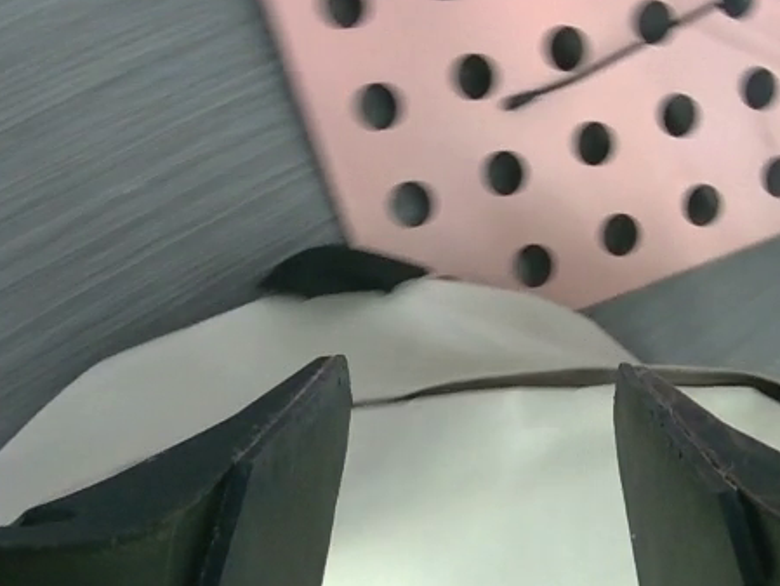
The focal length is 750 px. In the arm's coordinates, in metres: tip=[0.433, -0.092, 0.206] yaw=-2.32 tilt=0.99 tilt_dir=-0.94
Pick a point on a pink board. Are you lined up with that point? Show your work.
Pink board: at (570, 200)
Spot straight below the gripper: (364, 360)
Offset right in the picture ≈ 0.088 m
Offset up in the picture ≈ 0.071 m
Picture right, in the arm's axes = (cos(yaw), sin(yaw)) = (cos(-2.32), sin(-2.32)) = (-0.681, -0.732)
Picture up, in the arm's axes = (-sin(yaw), cos(yaw)) = (0.732, -0.681)
Move = offset right · picture right + offset up · picture up = 0.088 · (-0.681, -0.732) + 0.071 · (0.732, -0.681) = (-0.008, -0.113) m
Target = tip + move = (0.433, -0.092) + (-0.008, -0.113) = (0.425, -0.205) m
Distance to move = √((-0.008)² + (-0.113)²) = 0.113 m
Lined up (within 0.02 m)? 0.113 ≥ 0.02, so no
